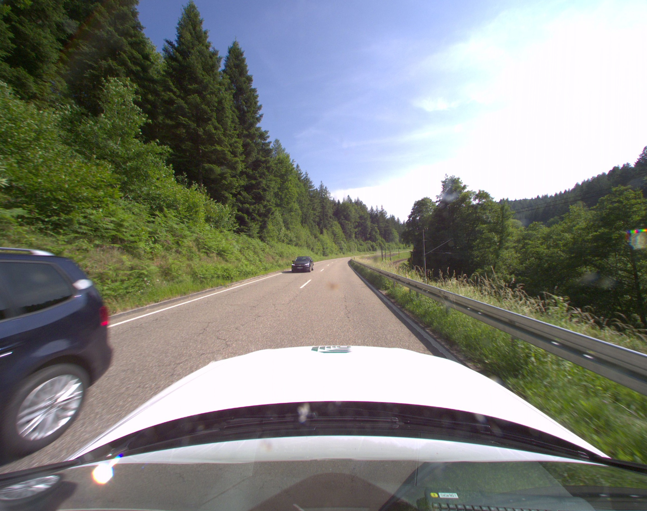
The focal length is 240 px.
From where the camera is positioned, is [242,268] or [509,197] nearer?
[242,268]

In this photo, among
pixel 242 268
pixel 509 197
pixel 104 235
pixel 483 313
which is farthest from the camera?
pixel 509 197

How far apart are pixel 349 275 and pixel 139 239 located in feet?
43.9

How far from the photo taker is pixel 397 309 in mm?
6858

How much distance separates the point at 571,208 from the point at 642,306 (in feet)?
42.7

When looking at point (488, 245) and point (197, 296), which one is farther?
point (488, 245)

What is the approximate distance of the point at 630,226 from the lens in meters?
24.3

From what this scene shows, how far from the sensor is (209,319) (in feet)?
19.8

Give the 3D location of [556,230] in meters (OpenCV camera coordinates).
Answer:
(43.88, -4.40, 46.60)

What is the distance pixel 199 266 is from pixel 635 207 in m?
42.7

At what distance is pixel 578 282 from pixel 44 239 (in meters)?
43.9

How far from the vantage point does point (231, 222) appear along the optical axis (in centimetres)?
2077

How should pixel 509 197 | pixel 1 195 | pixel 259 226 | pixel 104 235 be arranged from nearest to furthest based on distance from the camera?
pixel 1 195
pixel 104 235
pixel 259 226
pixel 509 197

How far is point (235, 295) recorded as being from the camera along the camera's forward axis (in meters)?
9.79

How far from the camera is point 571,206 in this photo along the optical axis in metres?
32.1

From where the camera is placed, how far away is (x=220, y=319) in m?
5.98

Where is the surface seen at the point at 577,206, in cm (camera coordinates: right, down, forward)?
(3265, -608, 3165)

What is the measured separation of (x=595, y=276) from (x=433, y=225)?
3607cm

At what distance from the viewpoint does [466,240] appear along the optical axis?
54272 mm

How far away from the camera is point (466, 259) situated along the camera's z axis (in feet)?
191

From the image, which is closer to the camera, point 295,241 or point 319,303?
point 319,303

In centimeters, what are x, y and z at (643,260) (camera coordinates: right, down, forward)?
(3073, 66, 2360)

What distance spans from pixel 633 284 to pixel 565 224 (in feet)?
31.1
